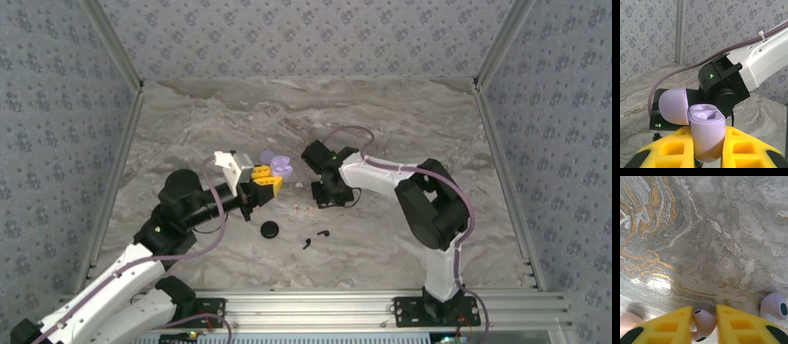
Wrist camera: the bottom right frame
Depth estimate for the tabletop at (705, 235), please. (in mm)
79

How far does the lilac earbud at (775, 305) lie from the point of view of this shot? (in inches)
3

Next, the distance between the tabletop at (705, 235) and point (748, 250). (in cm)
3

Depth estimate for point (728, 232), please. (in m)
0.08

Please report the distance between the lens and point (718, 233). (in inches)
3

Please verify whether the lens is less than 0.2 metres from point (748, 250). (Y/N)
Y.

